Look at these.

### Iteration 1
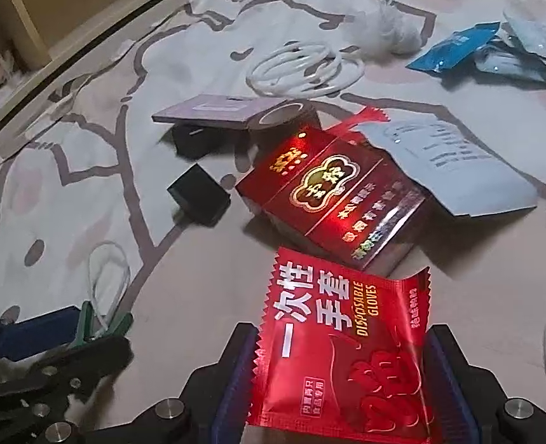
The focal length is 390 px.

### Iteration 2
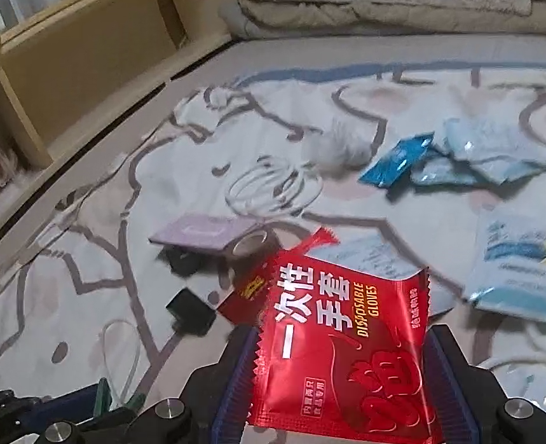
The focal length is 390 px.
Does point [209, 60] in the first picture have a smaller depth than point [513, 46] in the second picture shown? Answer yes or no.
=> Yes.
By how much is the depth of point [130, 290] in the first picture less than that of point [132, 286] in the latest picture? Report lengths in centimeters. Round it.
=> 15 centimetres.
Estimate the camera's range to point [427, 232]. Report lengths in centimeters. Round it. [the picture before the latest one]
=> 18 centimetres.
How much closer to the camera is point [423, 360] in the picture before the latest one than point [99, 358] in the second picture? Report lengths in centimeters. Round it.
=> 19 centimetres.
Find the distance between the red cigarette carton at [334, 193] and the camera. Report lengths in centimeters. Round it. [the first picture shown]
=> 18 centimetres.
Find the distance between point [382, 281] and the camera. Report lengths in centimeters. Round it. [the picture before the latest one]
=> 13 centimetres.
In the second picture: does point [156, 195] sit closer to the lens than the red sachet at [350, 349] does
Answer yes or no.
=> No.
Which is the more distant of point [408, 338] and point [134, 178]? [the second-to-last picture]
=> Point [134, 178].
